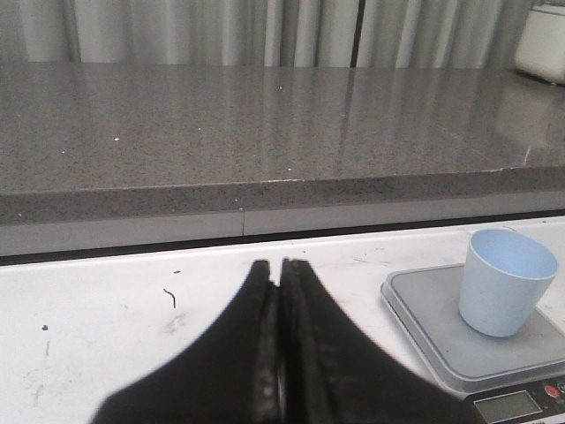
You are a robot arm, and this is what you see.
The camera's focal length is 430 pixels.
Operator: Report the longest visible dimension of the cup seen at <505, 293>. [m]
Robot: About 0.10 metres.
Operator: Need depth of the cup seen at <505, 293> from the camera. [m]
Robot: That's 0.38 metres.
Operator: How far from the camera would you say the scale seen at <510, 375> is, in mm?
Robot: I'd estimate 384 millimetres.
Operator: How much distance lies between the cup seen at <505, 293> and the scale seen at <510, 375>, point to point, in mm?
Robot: ~74 millimetres
